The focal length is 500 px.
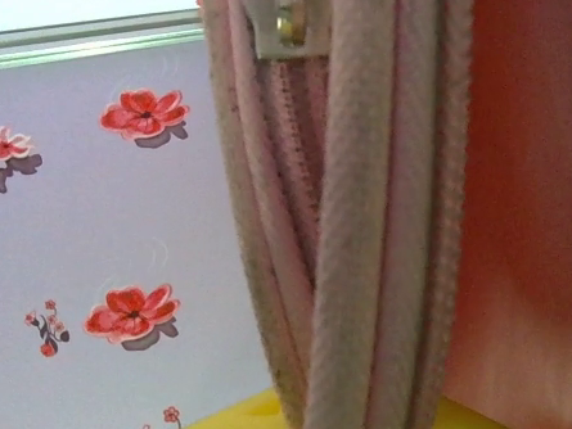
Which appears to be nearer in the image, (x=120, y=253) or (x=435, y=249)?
(x=435, y=249)

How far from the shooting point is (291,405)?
6.8cm

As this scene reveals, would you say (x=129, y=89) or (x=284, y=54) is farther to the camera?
(x=129, y=89)

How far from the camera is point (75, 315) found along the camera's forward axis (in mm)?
672

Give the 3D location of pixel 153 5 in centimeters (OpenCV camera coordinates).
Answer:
(-17.9, -28.5, 69.1)

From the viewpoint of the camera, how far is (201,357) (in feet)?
2.277

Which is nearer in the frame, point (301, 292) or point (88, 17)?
point (301, 292)

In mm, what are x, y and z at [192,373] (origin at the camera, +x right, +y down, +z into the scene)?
(-126, 214, 689)

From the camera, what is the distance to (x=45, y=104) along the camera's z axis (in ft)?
2.288

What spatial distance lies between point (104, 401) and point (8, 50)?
0.475 metres

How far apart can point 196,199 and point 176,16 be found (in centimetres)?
26.5

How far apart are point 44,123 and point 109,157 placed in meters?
0.094

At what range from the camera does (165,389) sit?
680mm

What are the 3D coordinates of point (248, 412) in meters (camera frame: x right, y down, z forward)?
(-0.006, 0.031, 0.080)

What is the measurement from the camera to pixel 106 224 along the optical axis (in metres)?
0.694

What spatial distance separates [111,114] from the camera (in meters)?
0.713

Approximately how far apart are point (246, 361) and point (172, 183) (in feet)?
0.885

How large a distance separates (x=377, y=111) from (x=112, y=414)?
70.4 cm

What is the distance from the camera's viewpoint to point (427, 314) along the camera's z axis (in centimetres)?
6.2

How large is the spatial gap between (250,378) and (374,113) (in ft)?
2.263

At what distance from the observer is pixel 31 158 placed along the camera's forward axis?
0.686 m
